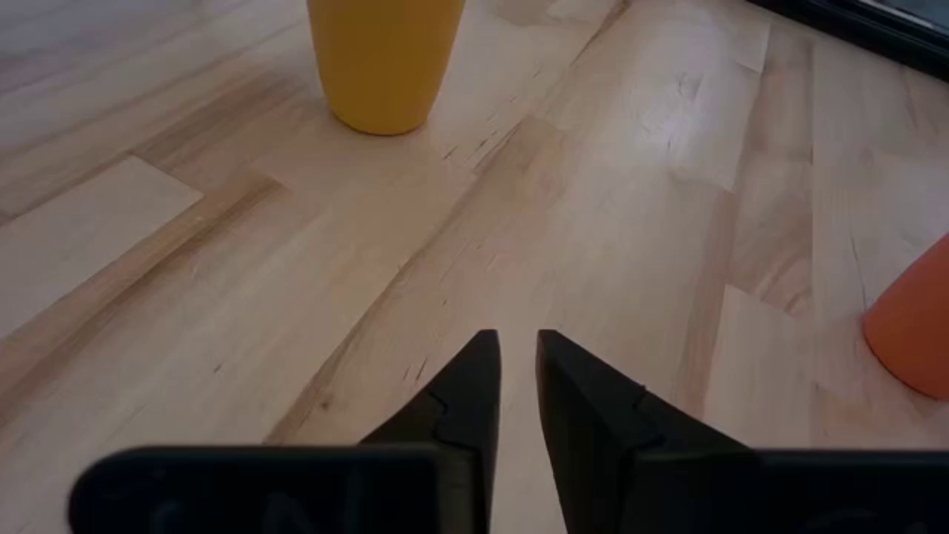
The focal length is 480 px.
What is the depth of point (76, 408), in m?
0.152
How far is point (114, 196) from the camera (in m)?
0.204
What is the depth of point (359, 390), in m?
0.175
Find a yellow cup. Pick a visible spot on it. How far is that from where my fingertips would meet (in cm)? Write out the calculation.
Where the fingertips would meet: pixel (522, 355), depth ≈ 11.0 cm
Yellow cup: pixel (383, 39), depth ≈ 21.2 cm
Ahead = object depth - fingertip depth = 21.2 - 11.0 = 10.2 cm
Right of the fingertips ≈ -5.2 cm
Down from the fingertips ≈ -12.2 cm
Straight-line distance = sqrt(ahead^2 + right^2 + down^2) = sqrt(10.2^2 + (-5.2)^2 + (-12.2)^2) = 16.7 cm
